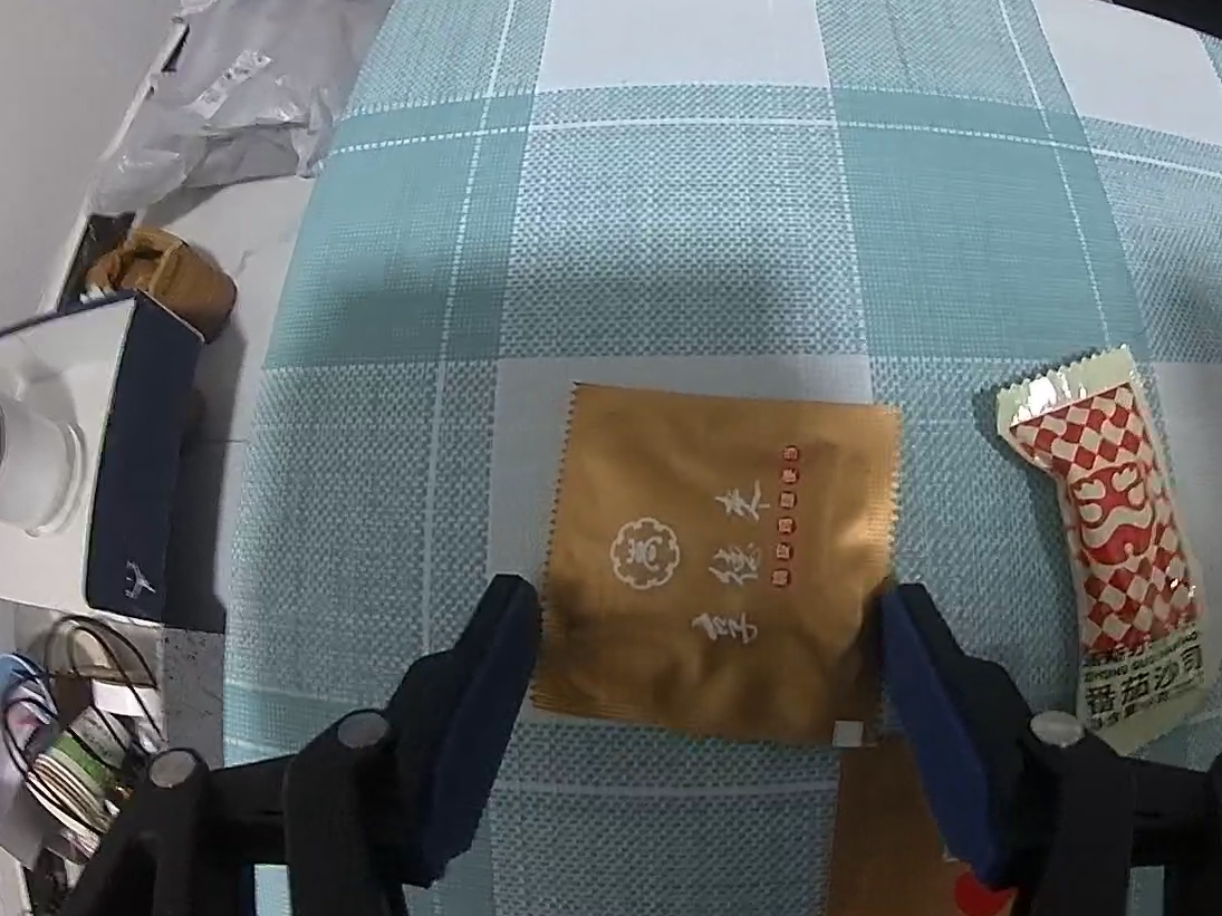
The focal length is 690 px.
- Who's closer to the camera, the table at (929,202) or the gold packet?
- The gold packet
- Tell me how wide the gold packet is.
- ~6 centimeters
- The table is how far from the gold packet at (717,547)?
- ~9 centimeters
